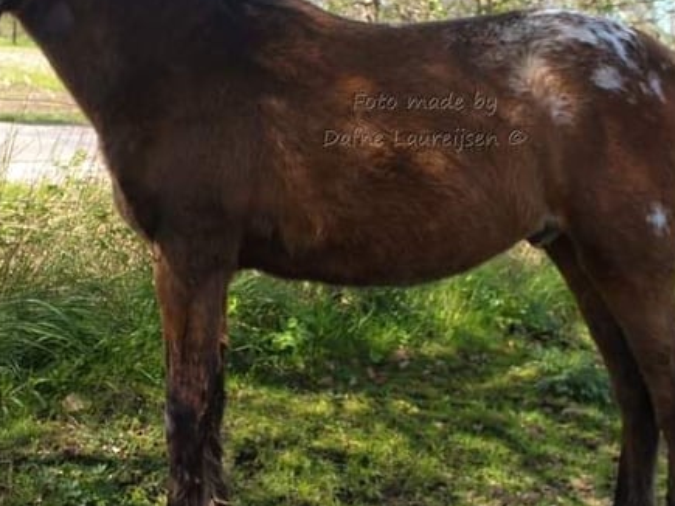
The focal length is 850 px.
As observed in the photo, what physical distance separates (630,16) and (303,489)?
3.42m

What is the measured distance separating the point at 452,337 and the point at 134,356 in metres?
1.82

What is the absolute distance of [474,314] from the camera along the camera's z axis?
4.98m

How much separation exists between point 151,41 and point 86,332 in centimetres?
182

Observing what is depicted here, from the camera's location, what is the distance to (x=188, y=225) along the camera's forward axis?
2.68m

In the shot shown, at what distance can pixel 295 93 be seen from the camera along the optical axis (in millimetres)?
2761

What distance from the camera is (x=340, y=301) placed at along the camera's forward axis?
474 cm

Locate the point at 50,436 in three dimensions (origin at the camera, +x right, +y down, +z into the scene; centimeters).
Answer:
(-121, 77, 362)

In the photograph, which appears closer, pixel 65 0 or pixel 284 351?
pixel 65 0

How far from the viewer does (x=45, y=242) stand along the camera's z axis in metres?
4.28

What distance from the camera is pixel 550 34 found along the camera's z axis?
9.41ft

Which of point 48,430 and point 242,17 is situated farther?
point 48,430

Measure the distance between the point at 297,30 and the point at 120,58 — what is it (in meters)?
0.61

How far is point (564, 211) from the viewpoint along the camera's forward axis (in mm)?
2843

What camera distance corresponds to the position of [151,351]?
408cm

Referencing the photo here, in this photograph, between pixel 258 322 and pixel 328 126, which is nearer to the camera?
pixel 328 126

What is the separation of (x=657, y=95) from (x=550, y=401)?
6.84 feet

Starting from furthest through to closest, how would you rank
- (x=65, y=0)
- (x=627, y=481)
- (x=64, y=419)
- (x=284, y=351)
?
(x=284, y=351) → (x=64, y=419) → (x=627, y=481) → (x=65, y=0)

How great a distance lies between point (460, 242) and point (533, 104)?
517 mm

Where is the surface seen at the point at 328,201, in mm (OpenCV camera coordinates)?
(-30, -170, 2741)

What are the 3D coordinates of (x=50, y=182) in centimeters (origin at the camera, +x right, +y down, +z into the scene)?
(-156, -39, 456)

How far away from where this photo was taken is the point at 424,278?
9.63 ft

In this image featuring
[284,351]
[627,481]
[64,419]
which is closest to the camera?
[627,481]
